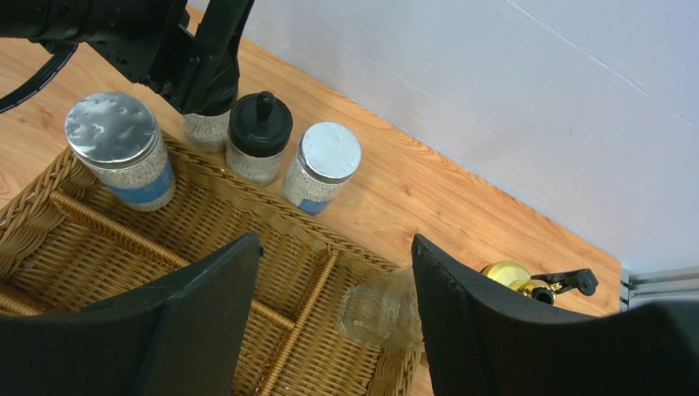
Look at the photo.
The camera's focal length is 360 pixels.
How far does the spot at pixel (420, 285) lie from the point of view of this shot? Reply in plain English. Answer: The spot at pixel (420, 285) lies at roughly 127 mm from the camera.
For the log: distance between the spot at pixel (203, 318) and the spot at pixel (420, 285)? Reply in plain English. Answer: The segment joining the spot at pixel (203, 318) and the spot at pixel (420, 285) has a length of 73 mm.
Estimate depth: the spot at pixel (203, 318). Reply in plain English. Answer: From the look of it, the spot at pixel (203, 318) is 93 mm from the camera.
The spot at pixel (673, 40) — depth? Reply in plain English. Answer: From the look of it, the spot at pixel (673, 40) is 307 mm from the camera.
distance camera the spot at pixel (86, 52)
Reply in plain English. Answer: The spot at pixel (86, 52) sits 427 mm from the camera.
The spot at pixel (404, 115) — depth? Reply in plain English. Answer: The camera sees the spot at pixel (404, 115) at a depth of 515 mm.
